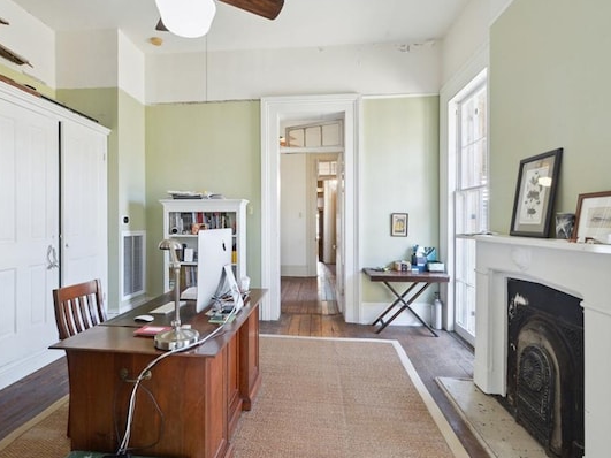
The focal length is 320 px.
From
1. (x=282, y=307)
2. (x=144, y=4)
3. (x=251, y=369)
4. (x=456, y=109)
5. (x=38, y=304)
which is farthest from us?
(x=282, y=307)

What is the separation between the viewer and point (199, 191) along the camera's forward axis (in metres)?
4.29

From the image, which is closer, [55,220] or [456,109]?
[55,220]

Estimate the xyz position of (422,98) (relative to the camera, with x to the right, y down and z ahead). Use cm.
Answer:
(148, -167, 419)

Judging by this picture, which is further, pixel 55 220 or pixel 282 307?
pixel 282 307

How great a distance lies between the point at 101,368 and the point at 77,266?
87.5 inches

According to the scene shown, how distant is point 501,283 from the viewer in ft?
8.24

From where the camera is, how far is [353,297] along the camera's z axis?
4.26 m

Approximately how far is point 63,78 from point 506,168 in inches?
189

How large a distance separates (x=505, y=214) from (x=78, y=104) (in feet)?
15.3

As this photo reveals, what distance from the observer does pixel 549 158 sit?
6.86 feet

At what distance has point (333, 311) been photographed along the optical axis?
188 inches

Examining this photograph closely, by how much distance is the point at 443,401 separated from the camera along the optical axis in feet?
8.14

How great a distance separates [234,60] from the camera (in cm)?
420

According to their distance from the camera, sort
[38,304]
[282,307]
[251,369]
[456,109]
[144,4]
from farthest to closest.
[282,307] > [456,109] > [144,4] > [38,304] > [251,369]

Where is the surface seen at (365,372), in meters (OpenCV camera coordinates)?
(0.51, 1.25, 2.88)

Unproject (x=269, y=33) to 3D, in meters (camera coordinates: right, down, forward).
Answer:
(-0.45, -2.39, 3.86)

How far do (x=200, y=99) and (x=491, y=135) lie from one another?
3459 mm

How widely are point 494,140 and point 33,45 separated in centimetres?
481

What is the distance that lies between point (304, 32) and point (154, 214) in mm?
3047

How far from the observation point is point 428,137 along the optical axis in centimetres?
421

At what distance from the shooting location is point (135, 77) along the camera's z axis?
4014 millimetres
